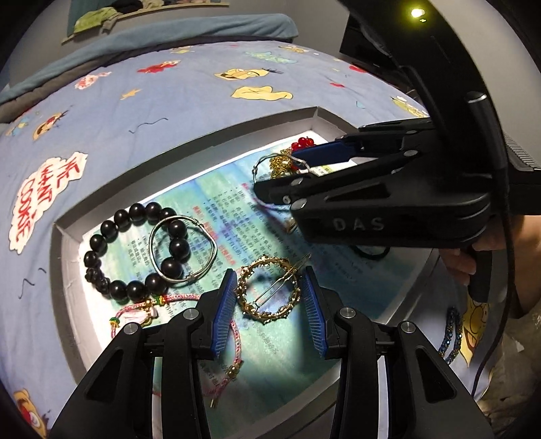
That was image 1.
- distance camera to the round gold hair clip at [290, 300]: 12.2 centimetres.
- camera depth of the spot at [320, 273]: 13.8 centimetres.
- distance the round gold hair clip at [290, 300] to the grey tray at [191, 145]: 14.1 centimetres.
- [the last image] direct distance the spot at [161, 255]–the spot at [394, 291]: 17.2 centimetres.
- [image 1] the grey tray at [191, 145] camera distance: 15.5 centimetres.
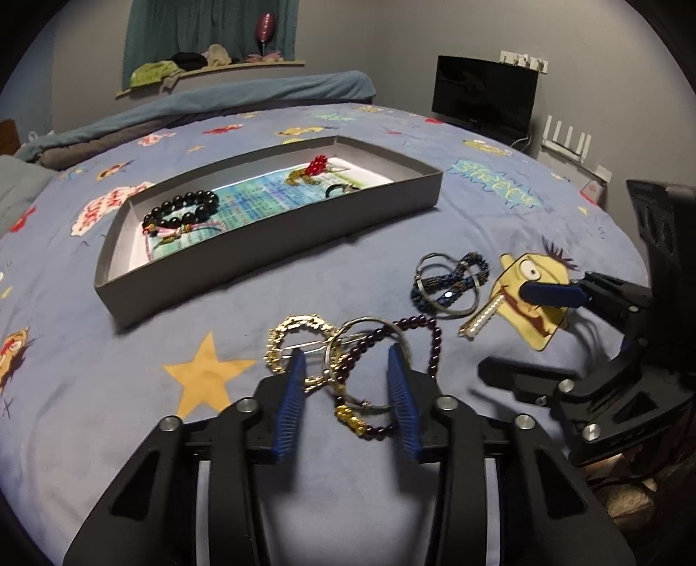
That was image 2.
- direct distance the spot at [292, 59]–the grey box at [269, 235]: 249.0 centimetres.
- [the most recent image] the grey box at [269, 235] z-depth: 16.1 centimetres.
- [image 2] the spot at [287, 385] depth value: 9.2 centimetres.
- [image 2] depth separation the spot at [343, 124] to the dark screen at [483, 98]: 52.1 centimetres.
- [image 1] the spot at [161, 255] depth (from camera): 13.1 centimetres.
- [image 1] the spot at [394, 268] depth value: 14.1 centimetres.
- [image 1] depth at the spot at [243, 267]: 13.0 centimetres.
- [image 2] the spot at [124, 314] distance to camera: 12.4 centimetres.
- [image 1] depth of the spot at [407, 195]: 5.7 centimetres.
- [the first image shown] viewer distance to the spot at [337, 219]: 7.5 centimetres.
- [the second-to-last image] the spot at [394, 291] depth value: 13.0 centimetres.
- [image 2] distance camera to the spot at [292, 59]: 165.8 centimetres.
